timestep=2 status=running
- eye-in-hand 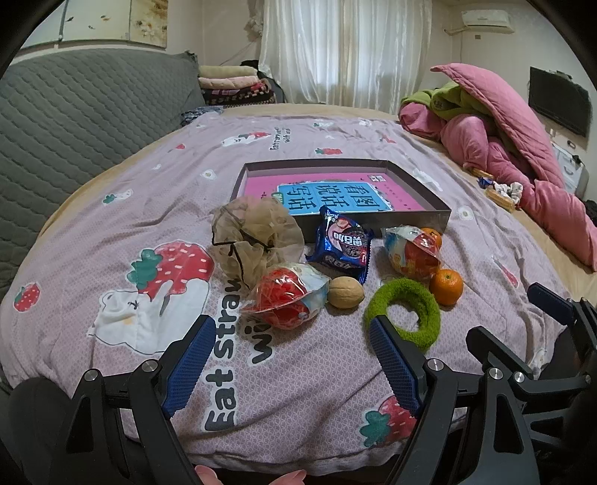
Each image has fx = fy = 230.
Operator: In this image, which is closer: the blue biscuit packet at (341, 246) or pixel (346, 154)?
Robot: The blue biscuit packet at (341, 246) is nearer.
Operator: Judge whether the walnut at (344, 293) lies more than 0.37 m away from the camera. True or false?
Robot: false
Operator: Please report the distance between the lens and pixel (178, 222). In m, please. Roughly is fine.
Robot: Somewhere near 0.32 m.
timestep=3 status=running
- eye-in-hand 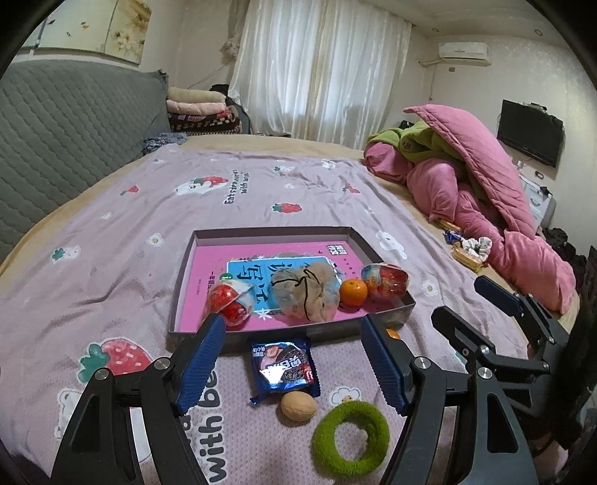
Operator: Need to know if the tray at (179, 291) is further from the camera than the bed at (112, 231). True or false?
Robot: false
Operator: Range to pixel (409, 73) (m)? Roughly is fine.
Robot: It's 2.17 m away.
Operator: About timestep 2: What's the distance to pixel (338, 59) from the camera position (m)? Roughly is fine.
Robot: Its depth is about 1.97 m.
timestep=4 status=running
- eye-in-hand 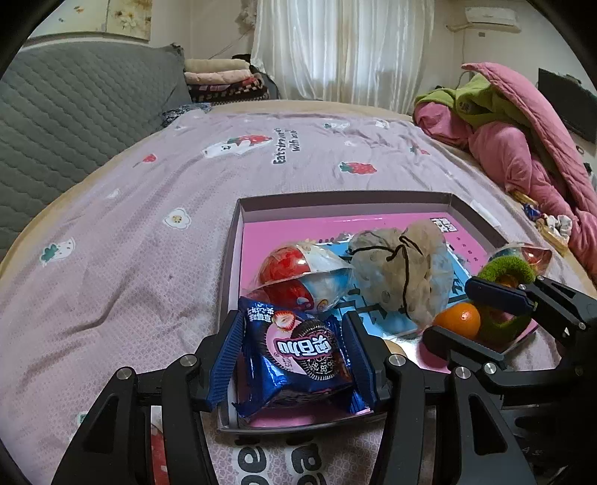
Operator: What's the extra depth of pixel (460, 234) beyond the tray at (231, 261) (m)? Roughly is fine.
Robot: Around 0.06 m deeper.
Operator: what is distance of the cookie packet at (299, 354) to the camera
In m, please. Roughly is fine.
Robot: About 0.10 m.
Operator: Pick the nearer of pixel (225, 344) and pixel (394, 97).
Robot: Pixel (225, 344) is closer.
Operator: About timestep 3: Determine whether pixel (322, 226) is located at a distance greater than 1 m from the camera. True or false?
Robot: false
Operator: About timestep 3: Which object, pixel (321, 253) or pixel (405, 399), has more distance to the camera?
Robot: It's pixel (321, 253).
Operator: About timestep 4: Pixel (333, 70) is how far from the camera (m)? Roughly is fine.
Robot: Somewhere near 1.95 m.
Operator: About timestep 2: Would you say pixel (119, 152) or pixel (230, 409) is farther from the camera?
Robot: Pixel (119, 152) is the more distant one.
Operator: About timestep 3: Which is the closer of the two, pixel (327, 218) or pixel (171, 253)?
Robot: pixel (171, 253)
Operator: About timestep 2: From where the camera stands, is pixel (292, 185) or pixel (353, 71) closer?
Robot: The nearer one is pixel (292, 185).
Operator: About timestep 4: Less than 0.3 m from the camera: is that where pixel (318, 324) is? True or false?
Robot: true
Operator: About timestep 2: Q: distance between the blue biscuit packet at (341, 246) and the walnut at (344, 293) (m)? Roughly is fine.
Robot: 0.05 m or so.
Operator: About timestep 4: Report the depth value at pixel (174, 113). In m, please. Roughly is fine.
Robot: Close to 0.92 m.
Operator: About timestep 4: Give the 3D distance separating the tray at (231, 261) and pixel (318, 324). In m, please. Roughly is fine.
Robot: 0.10 m
